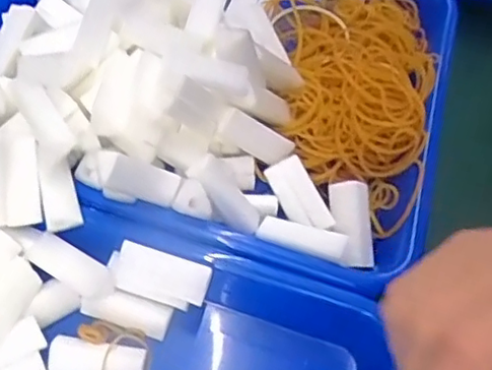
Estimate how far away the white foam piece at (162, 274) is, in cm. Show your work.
Edges: (114, 262), (206, 292)
Real size ≈ 4.8 cm
Size in the image = √((206 − 114)² + (292 − 262)²) = 97 px
Focal length ≈ 630 px
Distance from the camera = focal length × real size ÷ size in the image = 630 × 4.8 ÷ 97 = 31.2 cm
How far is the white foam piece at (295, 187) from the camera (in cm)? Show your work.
Edges: (285, 158), (325, 229)
Real size ≈ 4.4 cm
Size in the image = √((325 − 285)² + (229 − 158)²) = 81 px
Distance from the camera = focal length × real size ÷ size in the image = 630 × 4.4 ÷ 81 = 34.2 cm
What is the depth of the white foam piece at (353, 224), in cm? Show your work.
Edges: (347, 181), (355, 267)
Real size ≈ 4.6 cm
Size in the image = √((355 − 347)² + (267 − 181)²) = 86 px
Distance from the camera = focal length × real size ÷ size in the image = 630 × 4.6 ÷ 86 = 33.7 cm
